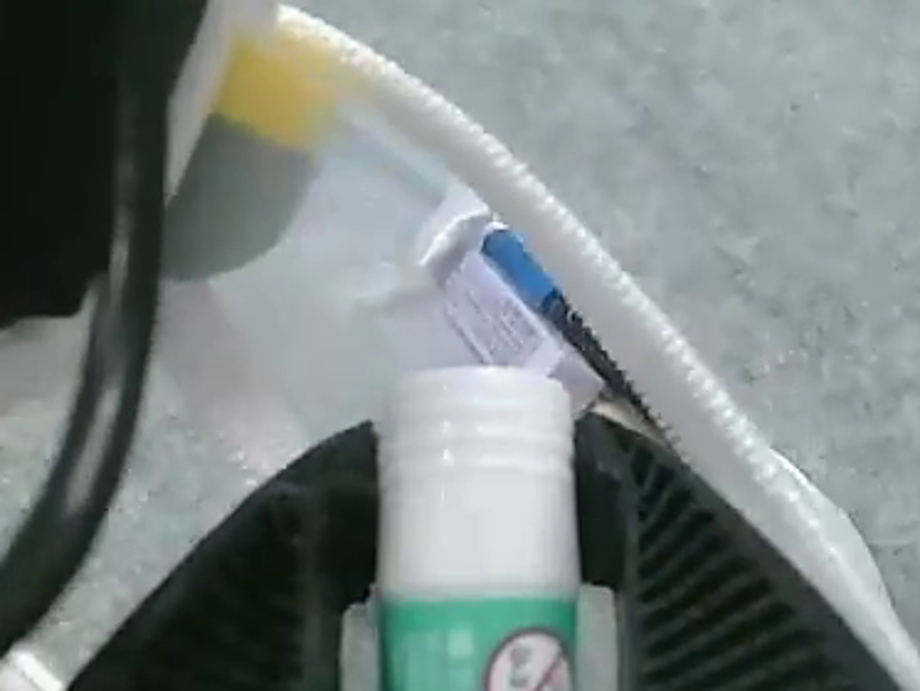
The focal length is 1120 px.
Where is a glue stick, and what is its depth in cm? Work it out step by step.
Pixel: (474, 655)
Edge pixels: (378, 634), (578, 634)
Apparent size = 578 - 378 = 200 px
True size ≈ 2.1 cm
Depth = focal length × true size / apparent size = 1120 × 2.1 / 200 = 11.8 cm
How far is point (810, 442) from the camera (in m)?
0.320
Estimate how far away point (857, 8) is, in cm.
40.7
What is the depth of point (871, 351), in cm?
33.5
